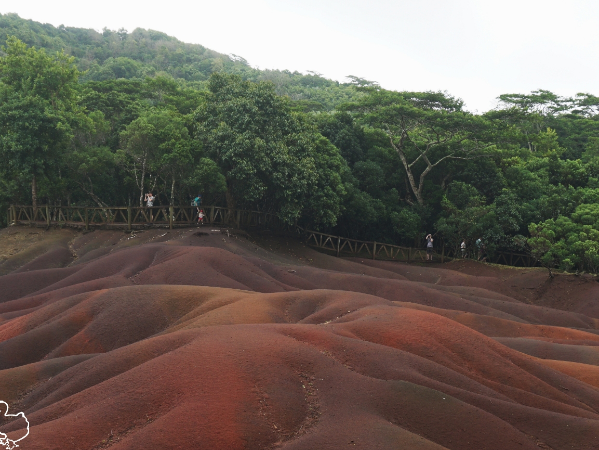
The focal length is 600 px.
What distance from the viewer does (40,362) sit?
19.2 m

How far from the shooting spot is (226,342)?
16412 millimetres

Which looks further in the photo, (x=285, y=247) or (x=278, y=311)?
(x=285, y=247)

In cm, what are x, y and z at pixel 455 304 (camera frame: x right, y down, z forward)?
(884, 447, 3431)

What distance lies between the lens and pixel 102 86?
186 feet

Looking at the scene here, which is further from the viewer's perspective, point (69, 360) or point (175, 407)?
point (69, 360)

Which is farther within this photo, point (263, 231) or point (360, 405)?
point (263, 231)

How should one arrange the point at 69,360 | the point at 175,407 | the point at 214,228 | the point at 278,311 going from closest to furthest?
1. the point at 175,407
2. the point at 69,360
3. the point at 278,311
4. the point at 214,228

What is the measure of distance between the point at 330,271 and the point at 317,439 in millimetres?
26573

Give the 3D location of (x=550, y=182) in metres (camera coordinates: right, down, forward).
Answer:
(22.74, -3.82, 55.12)

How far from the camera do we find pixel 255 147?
43.0 meters

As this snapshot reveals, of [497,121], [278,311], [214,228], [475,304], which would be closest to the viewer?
[278,311]

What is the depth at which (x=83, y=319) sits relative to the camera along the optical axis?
23142 mm

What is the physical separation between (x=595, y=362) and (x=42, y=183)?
38329 mm

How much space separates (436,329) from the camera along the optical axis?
1942cm

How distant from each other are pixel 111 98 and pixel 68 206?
10249mm

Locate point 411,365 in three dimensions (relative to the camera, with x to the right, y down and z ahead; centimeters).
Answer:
(307, 386, 1656)

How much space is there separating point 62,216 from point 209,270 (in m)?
18.7

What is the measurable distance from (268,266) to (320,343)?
19.1 m

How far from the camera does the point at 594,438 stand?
1424 cm

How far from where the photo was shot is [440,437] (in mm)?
13470

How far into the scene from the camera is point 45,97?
45.0 meters

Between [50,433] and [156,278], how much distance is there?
18.4 meters
